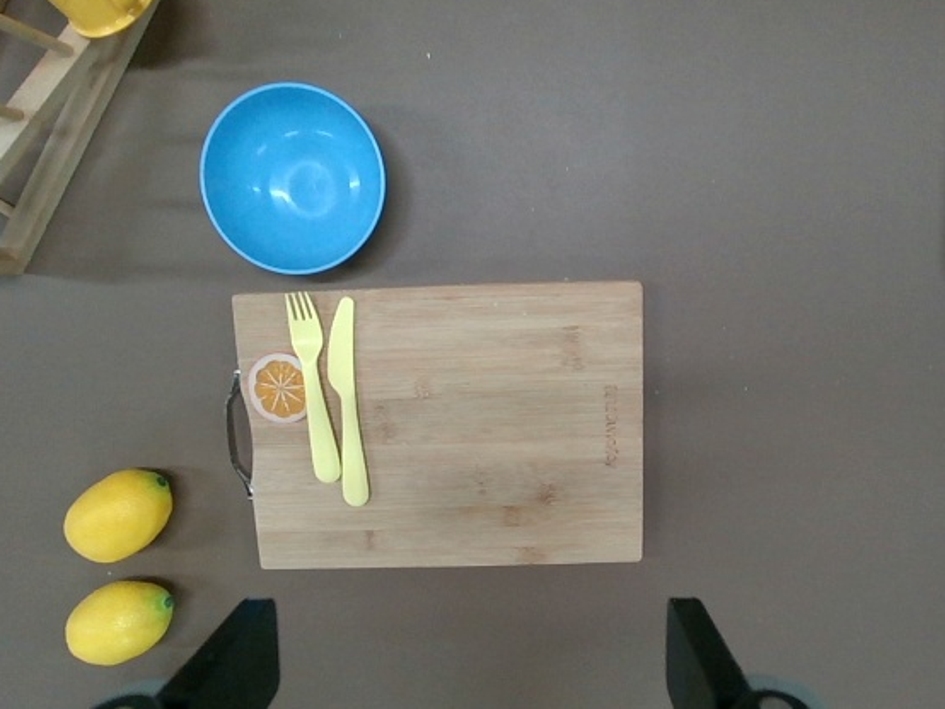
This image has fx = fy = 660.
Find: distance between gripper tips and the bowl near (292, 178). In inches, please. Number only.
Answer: 17
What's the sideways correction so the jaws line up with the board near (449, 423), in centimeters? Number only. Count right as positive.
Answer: -4
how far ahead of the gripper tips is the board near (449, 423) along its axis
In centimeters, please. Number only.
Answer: 38
